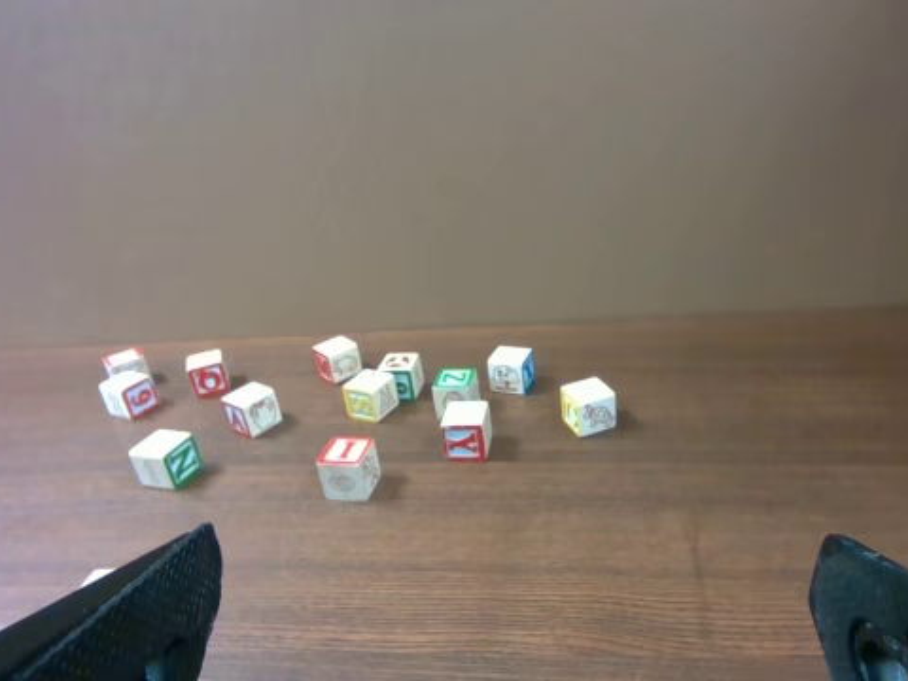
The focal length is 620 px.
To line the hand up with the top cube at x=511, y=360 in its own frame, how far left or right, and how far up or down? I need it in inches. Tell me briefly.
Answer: Move 0.2 in to the left and 6.0 in down.
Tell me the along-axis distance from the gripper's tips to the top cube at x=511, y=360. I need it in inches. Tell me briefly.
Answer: About 14.9 in along the axis.
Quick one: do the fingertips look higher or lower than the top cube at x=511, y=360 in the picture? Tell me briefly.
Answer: The fingertips are lower in the picture.
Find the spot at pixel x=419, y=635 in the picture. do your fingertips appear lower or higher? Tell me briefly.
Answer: The fingertips are higher in the picture.
